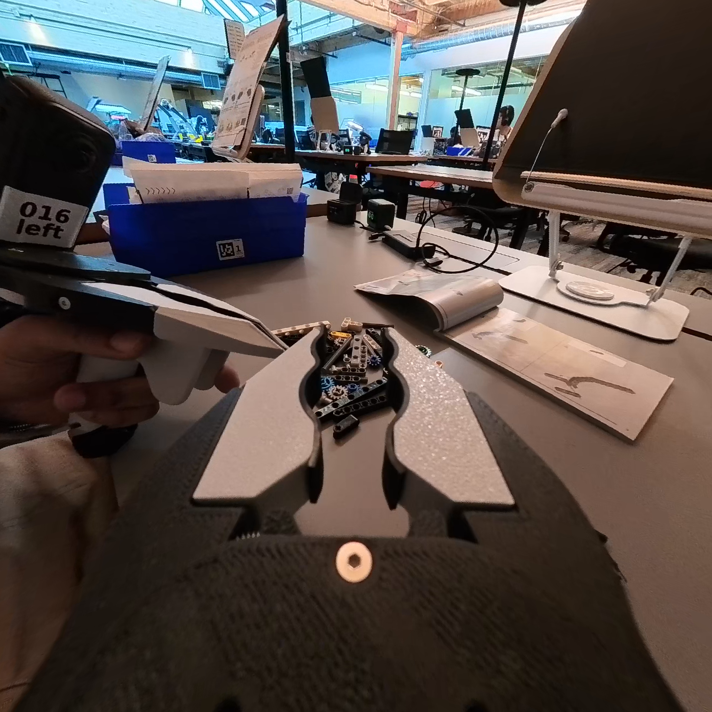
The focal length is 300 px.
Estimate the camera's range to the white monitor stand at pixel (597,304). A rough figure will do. About 430 millimetres from the camera.
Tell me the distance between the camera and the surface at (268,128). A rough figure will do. Maybe 4501 millimetres.
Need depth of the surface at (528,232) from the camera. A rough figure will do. It's roughly 3871 millimetres from the lens.
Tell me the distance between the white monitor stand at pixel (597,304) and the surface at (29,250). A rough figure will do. approx 593 millimetres
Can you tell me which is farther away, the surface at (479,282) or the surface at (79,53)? The surface at (79,53) is more distant.
